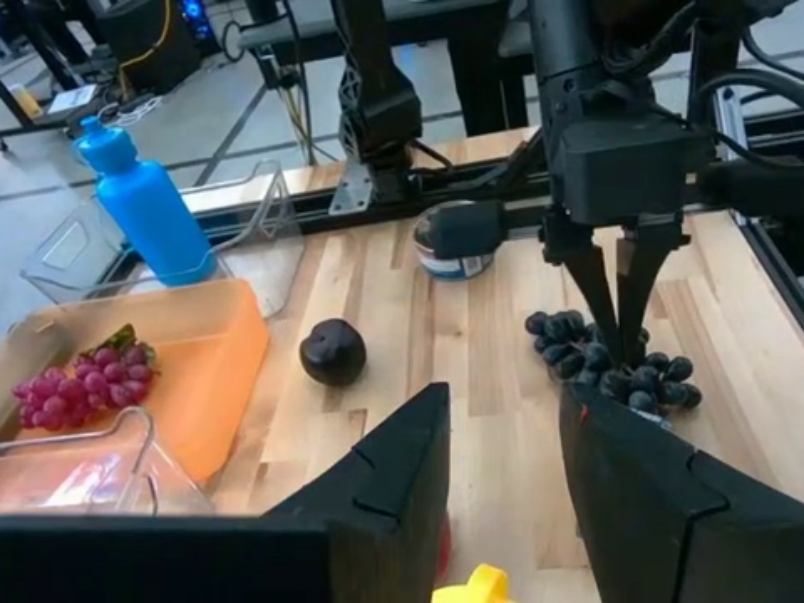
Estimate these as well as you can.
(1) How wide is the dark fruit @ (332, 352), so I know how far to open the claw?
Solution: 0.057 meters.
